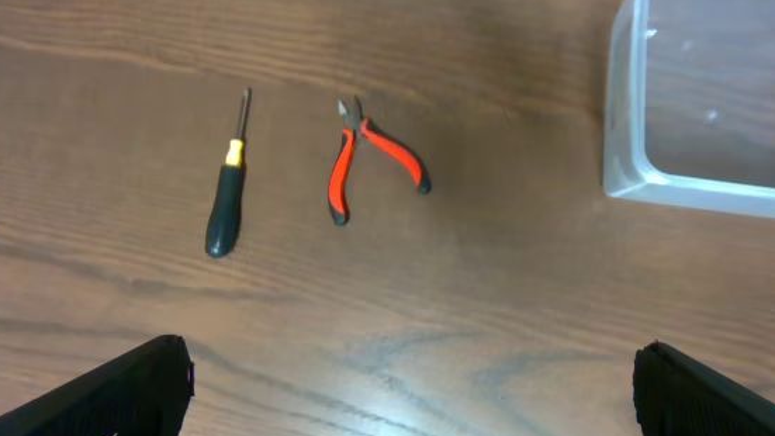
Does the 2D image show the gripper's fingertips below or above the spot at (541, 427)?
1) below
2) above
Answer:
2) above
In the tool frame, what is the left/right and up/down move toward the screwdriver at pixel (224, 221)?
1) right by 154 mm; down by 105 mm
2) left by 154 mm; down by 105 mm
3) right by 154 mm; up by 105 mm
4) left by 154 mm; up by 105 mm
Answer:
2) left by 154 mm; down by 105 mm
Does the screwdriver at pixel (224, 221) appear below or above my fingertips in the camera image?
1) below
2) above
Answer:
2) above
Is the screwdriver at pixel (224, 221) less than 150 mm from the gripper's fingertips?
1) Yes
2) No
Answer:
2) No
